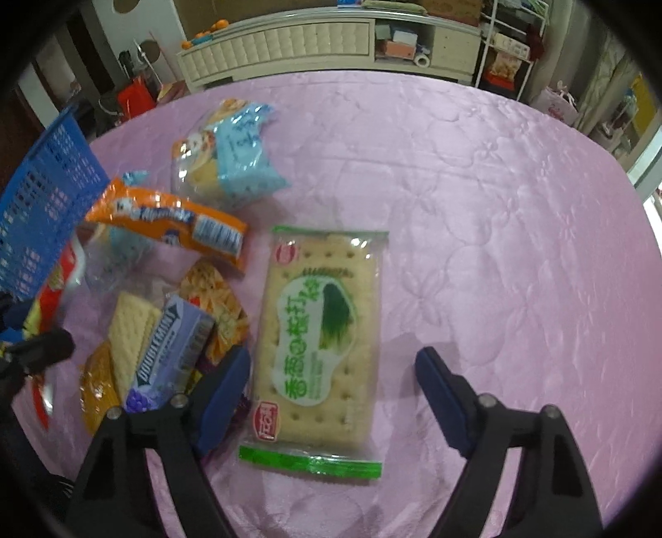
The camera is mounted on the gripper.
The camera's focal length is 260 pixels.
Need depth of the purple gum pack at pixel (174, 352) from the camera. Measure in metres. Approximately 0.106 metres
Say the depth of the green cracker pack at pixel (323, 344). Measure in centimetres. Approximately 11.6 centimetres
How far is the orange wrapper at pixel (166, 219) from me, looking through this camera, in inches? Approximately 4.7 inches
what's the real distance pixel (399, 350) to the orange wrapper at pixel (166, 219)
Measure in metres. Approximately 0.151 metres
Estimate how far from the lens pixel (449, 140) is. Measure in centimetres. Approximately 19.0 centimetres
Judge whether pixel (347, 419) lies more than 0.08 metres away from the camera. Yes
